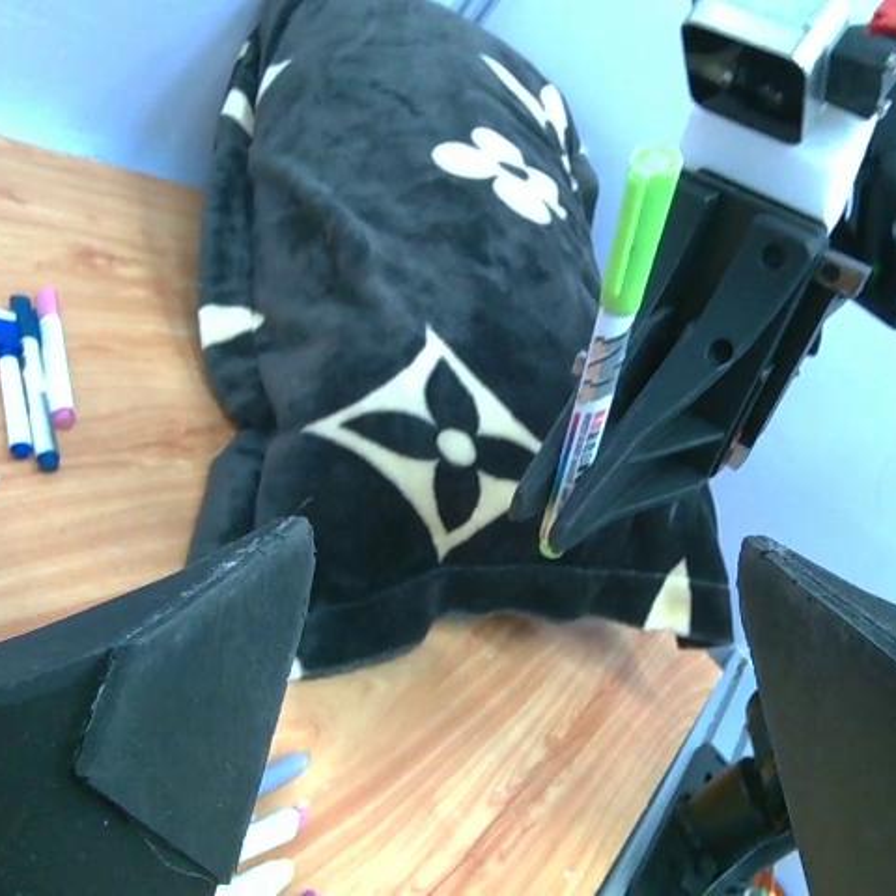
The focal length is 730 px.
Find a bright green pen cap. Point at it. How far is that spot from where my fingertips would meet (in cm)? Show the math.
Where the fingertips would meet: at (523, 545), depth ≈ 14.9 cm
Bright green pen cap: at (654, 172), depth ≈ 16.8 cm
Ahead = object depth − fingertip depth = 16.8 − 14.9 = 1.9 cm
Right of the fingertips ≈ 3.0 cm
Down from the fingertips ≈ -8.4 cm
Total distance = √(ahead² + right² + down²) = √(1.9² + 3.0² + (-8.4)²) = 9.1 cm
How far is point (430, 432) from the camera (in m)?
0.414
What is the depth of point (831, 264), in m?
0.232
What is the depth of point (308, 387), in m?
0.435
